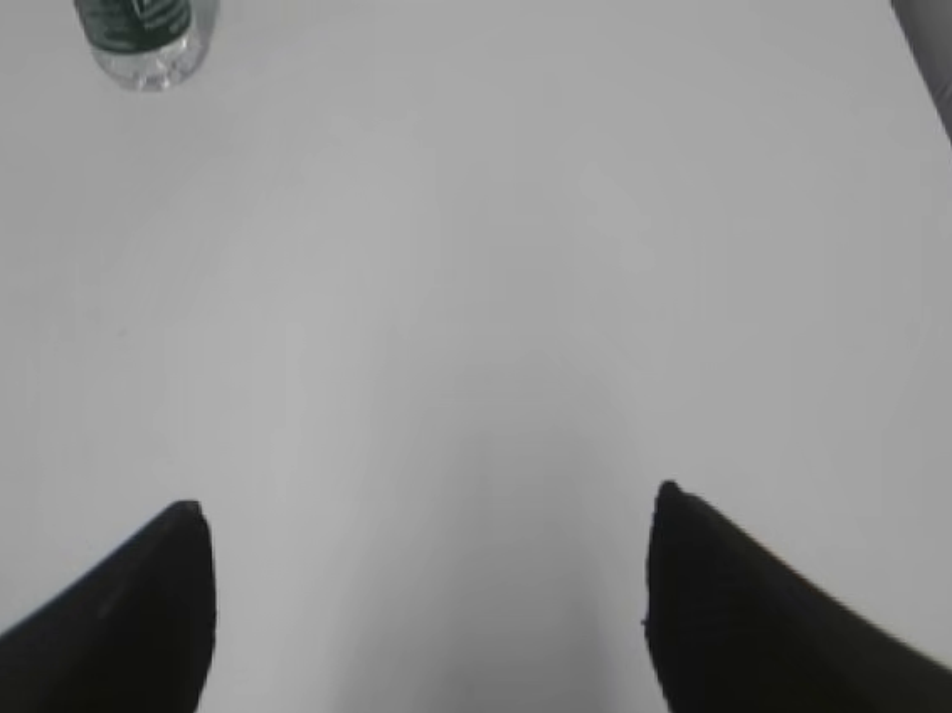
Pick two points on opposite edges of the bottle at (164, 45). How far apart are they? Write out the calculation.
Real size ≈ 6.2 cm
Edge pixels: (89, 45), (206, 45)
Size in the image = 206 - 89 = 117 px
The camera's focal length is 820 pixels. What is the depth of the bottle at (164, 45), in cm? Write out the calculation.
Depth = focal length × real size / size in the image = 820 × 6.2 / 117 = 43.5 cm
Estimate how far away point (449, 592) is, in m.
0.33
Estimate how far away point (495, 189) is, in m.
0.43
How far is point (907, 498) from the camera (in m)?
0.35
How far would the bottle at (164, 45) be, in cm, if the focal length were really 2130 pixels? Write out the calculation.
Depth = focal length × real size / size in the image = 2130 × 6.2 / 117 = 112.9 cm
